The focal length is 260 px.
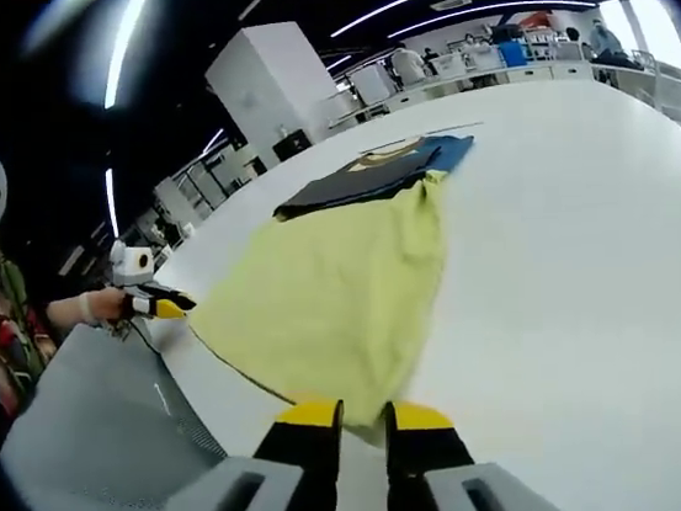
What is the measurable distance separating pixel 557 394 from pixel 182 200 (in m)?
6.380

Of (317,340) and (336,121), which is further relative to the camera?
(336,121)

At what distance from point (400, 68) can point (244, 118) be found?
252.2 centimetres

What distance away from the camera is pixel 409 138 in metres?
0.504

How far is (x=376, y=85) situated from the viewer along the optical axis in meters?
2.145

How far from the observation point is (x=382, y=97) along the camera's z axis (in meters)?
2.219

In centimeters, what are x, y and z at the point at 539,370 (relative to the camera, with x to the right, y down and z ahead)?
(9.0, 5.0, 8.3)

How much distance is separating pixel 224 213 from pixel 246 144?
8.865 feet

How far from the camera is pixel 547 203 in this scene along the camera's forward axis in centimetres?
15.8

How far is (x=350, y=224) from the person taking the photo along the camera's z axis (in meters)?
0.297

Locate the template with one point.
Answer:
(377,168)

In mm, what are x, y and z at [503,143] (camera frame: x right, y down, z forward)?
(217, -160, 281)

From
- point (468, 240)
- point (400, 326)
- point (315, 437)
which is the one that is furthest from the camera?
point (468, 240)

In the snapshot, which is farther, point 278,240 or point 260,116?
point 260,116

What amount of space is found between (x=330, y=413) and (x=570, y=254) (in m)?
0.164

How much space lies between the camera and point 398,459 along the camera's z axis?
57mm

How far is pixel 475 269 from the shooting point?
153mm

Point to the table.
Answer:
(592, 272)

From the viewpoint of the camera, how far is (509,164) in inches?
9.14
